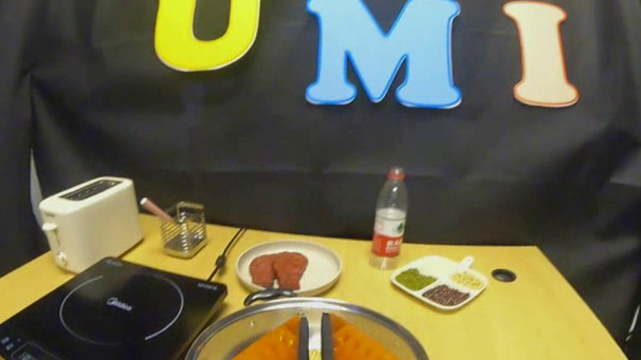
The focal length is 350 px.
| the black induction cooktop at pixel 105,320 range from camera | 361 mm |
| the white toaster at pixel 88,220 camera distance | 534 mm |
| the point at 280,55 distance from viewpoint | 752 mm |
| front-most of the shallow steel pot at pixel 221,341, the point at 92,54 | the shallow steel pot at pixel 221,341 |
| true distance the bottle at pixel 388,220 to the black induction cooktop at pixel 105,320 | 533 mm |
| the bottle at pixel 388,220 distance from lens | 651 mm |
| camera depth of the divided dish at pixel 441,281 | 590 mm |
